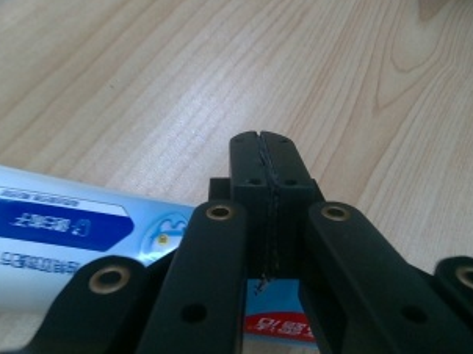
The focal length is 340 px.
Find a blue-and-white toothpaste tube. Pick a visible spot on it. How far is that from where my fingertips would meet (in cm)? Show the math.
Where the fingertips would meet: pixel (266, 172), depth ≈ 11.2 cm
Blue-and-white toothpaste tube: pixel (7, 226), depth ≈ 9.5 cm
Ahead = object depth - fingertip depth = 9.5 - 11.2 = -1.7 cm
Right of the fingertips ≈ -7.4 cm
Down from the fingertips ≈ 1.5 cm
Total distance = √(ahead² + right² + down²) = √((-1.7)² + (-7.4)² + 1.5²) = 7.7 cm
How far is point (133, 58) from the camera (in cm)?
15.6
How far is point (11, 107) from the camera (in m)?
0.140
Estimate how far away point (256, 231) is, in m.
0.083
